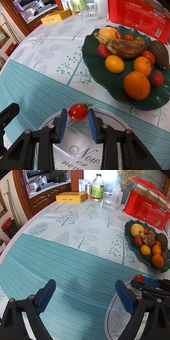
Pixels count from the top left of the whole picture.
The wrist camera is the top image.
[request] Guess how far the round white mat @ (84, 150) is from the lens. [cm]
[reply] 10.1 centimeters
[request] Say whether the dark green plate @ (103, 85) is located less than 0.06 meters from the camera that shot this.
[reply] no
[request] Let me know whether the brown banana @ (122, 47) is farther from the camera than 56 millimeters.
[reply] yes
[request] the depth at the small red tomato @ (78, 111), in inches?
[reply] 4.3 inches
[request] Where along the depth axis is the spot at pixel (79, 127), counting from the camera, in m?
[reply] 0.119 meters
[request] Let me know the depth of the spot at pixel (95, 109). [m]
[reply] 0.129 meters
